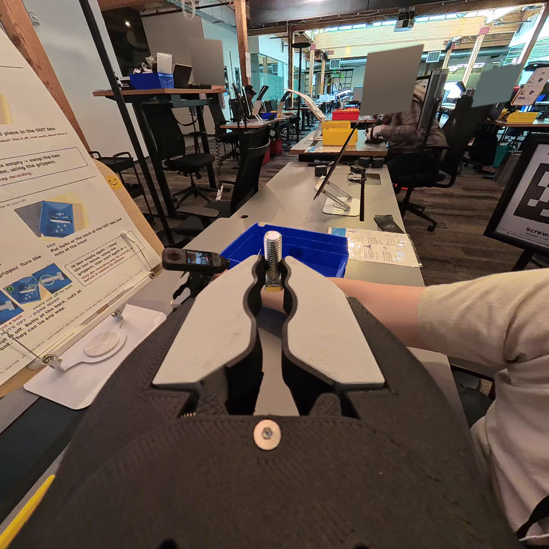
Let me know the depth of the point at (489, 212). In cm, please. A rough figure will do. 259
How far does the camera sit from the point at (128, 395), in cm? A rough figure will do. 6
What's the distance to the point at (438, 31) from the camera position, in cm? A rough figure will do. 498
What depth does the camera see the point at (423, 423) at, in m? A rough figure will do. 0.06
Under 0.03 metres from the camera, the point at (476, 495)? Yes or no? No.
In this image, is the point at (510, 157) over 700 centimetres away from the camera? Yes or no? No.
